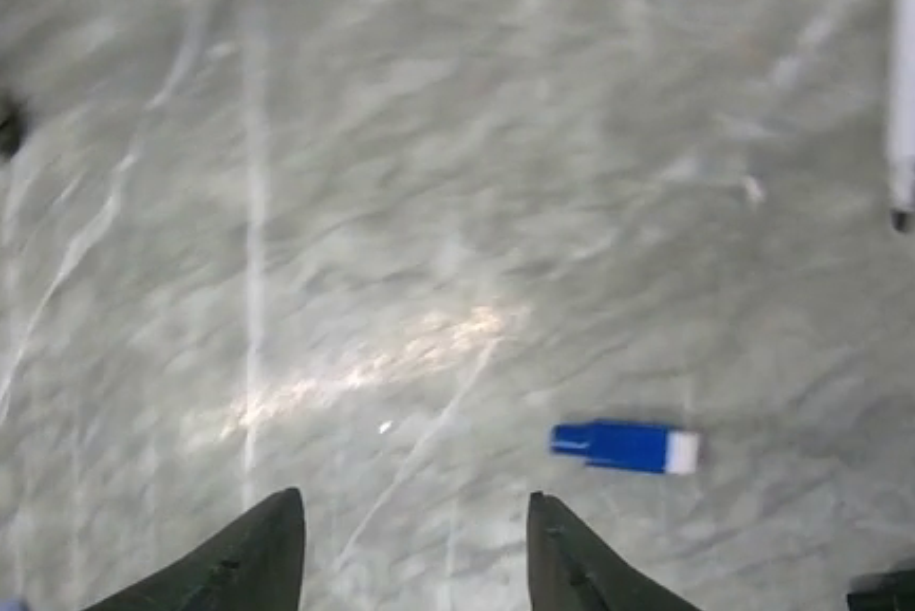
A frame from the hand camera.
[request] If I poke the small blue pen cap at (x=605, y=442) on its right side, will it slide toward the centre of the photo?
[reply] Yes.
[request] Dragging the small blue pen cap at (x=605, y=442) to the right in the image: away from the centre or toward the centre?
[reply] Away from the centre.
